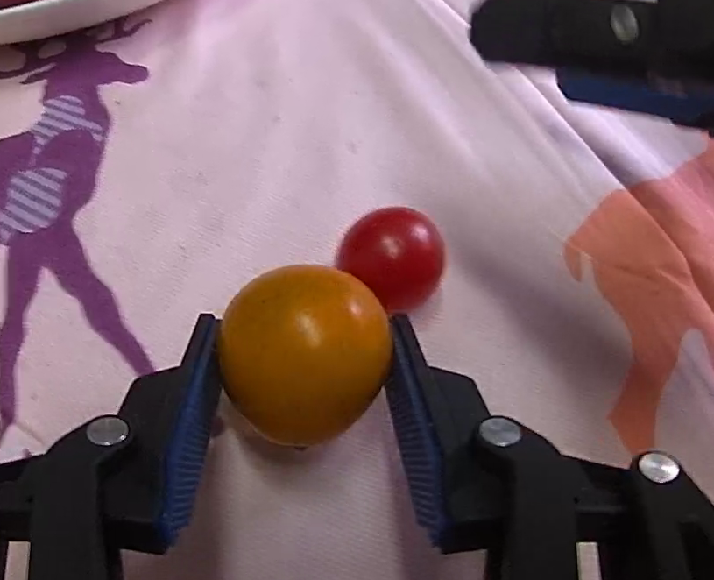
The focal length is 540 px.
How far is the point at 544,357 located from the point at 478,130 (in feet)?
0.303

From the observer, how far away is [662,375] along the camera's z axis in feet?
0.474

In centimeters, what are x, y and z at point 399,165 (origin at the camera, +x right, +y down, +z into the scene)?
(1.5, -4.3, 18.4)

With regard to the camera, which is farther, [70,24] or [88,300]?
[70,24]

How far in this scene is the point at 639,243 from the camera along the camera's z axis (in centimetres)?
17.0

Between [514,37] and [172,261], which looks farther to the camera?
[172,261]

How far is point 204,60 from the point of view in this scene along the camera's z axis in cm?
20.8

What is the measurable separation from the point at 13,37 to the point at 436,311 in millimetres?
212

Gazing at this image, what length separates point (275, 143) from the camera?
0.610 feet

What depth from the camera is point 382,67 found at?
0.698ft

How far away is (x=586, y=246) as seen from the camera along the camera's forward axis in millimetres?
169

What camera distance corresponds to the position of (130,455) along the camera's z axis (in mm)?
77

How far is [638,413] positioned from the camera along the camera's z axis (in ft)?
0.455

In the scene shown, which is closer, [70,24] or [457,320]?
[457,320]

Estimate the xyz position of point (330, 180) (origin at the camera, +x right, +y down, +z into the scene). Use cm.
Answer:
(-0.9, -3.7, 17.9)

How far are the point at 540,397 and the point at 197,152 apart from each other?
13.9 centimetres

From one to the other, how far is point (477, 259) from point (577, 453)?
2.63 inches
